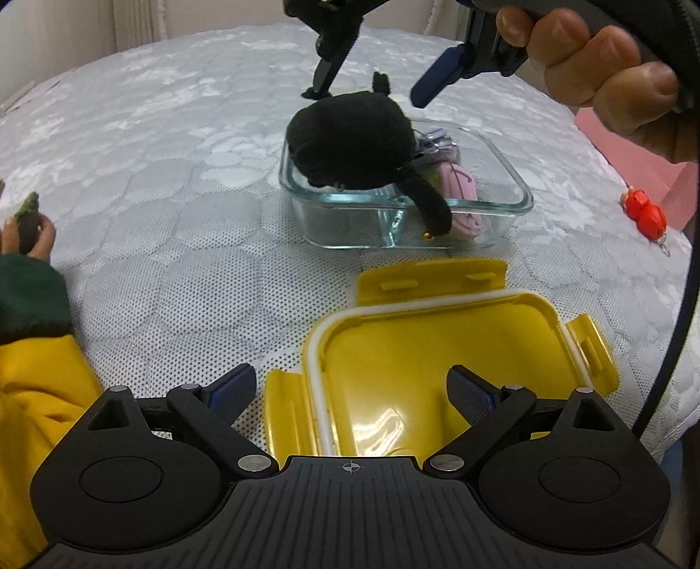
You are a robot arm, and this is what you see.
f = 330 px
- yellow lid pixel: (x=437, y=350)
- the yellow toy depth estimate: not found
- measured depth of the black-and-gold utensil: not in frame
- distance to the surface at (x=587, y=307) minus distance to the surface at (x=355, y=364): 4.8 centimeters
